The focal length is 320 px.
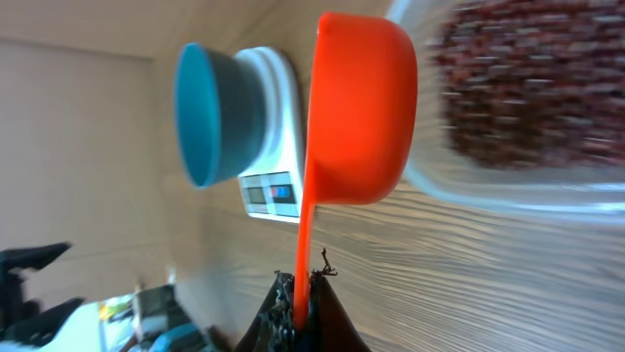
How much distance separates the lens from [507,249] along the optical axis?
20.0cm

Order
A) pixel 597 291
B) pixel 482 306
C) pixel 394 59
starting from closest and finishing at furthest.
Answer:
pixel 394 59
pixel 597 291
pixel 482 306

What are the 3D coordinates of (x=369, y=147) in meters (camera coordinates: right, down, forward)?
(0.017, -0.008, 0.092)

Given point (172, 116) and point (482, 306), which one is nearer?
point (482, 306)

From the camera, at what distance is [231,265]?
1.999 ft

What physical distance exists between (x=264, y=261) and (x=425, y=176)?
0.380 meters

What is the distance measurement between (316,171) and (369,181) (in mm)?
16

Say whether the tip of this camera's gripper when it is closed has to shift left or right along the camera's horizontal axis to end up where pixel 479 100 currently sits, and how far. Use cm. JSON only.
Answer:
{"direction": "right", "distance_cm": 9.0}

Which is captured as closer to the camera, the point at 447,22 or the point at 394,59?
the point at 394,59

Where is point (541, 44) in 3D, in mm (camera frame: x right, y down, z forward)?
(109, -61, 148)

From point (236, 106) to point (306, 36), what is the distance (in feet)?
0.375

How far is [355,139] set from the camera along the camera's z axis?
0.300ft

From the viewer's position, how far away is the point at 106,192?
975 millimetres

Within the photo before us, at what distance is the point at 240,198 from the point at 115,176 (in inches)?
26.18

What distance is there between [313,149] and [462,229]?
17.6cm

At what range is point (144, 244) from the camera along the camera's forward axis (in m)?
1.043

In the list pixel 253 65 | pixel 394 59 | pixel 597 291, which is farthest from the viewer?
pixel 253 65

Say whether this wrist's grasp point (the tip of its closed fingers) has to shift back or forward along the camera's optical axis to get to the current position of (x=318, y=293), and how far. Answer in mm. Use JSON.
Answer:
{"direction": "back", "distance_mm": 18}

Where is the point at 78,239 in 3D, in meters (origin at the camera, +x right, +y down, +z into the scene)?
(-0.686, 0.191, 0.932)

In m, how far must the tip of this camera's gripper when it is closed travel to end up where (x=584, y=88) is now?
0.150

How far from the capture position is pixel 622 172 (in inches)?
5.33

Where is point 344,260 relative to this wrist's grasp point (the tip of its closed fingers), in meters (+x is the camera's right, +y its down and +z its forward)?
(0.037, 0.056, 0.239)

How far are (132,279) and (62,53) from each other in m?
0.710

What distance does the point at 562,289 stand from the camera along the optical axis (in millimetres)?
178

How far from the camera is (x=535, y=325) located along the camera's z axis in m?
0.191

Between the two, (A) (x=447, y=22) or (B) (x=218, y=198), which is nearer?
(A) (x=447, y=22)

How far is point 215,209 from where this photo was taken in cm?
66.3
